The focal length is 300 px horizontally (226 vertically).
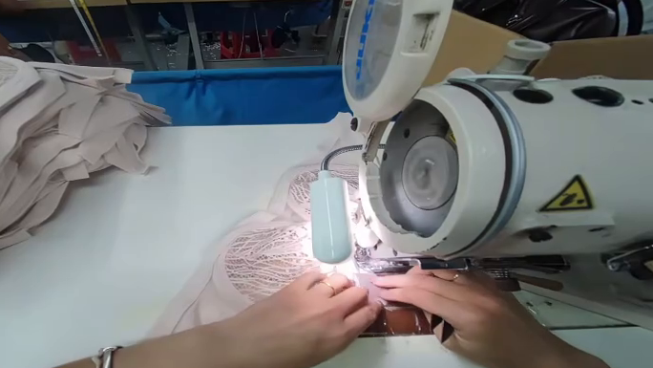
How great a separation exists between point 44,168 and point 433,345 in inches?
18.46

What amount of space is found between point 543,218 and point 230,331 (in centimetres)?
20.5

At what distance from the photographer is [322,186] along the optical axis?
0.23 metres

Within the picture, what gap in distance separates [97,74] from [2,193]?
25.1cm

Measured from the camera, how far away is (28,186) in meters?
0.27

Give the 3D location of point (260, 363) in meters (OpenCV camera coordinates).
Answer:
(-0.044, 0.165, 0.189)

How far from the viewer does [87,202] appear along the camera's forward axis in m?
0.33

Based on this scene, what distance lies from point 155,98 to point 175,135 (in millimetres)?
307

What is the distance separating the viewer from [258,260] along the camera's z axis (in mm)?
294

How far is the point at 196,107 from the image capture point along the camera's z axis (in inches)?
27.32

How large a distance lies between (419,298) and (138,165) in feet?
1.28

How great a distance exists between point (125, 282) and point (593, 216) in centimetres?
34.6

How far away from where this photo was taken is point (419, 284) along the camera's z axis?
0.27 metres

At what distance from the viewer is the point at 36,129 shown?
0.27 m

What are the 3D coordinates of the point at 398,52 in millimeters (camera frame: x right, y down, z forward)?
(30, -77, 153)

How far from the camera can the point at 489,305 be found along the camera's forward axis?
9.76 inches

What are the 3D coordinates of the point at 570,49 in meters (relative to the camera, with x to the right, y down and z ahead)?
(0.253, -0.188, 0.413)

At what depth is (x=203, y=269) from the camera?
11.35 inches
